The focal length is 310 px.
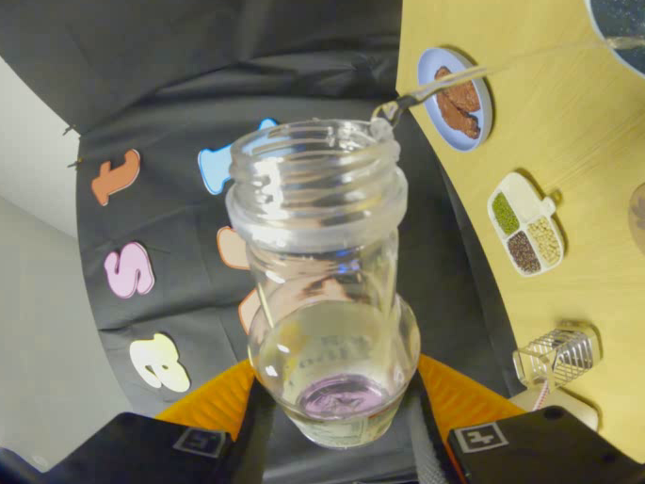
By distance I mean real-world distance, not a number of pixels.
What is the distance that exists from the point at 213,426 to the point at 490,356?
0.729 m

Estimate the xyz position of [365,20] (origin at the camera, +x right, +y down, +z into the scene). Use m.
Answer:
(0.118, -0.788, 0.711)

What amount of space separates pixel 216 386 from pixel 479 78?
433 mm

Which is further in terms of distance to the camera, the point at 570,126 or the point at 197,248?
the point at 197,248

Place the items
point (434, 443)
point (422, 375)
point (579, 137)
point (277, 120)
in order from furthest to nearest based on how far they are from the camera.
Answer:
point (277, 120), point (579, 137), point (422, 375), point (434, 443)

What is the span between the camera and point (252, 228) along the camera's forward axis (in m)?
0.074

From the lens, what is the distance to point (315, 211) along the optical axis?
0.069 m

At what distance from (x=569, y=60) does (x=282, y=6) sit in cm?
83.8

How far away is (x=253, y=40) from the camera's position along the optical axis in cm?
76.2

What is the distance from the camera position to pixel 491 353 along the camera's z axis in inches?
24.11

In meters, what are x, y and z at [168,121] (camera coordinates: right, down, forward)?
(-0.558, -0.480, 0.922)

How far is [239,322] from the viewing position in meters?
0.771

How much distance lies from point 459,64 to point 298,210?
405mm

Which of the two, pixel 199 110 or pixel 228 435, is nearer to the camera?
pixel 228 435

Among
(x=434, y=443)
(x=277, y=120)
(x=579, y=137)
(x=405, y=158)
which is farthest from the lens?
(x=277, y=120)

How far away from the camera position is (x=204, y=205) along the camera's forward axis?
33.25 inches

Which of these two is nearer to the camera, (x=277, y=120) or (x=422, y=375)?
(x=422, y=375)

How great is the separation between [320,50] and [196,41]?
414 millimetres

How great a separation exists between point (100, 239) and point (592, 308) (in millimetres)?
1348

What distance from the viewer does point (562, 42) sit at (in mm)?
150

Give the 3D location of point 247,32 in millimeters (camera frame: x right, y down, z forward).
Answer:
(-251, -740, 725)

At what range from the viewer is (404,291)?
2.225ft

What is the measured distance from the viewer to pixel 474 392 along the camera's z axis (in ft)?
0.303
